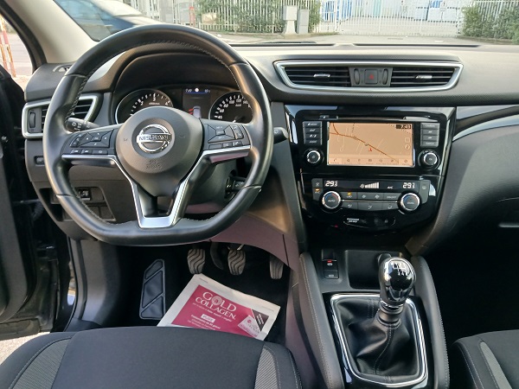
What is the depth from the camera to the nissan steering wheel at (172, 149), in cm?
66.6
